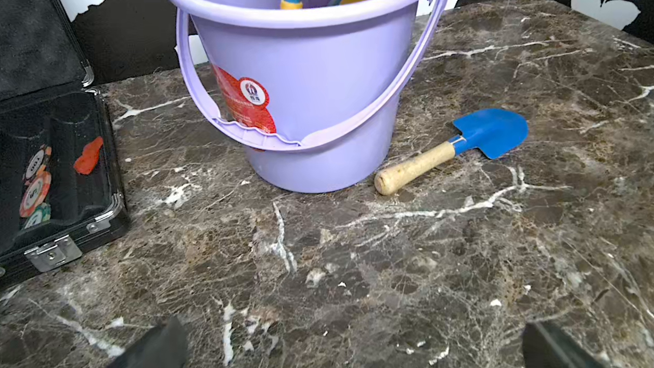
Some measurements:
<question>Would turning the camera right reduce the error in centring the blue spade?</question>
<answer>yes</answer>
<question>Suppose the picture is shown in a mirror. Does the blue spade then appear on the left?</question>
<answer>yes</answer>
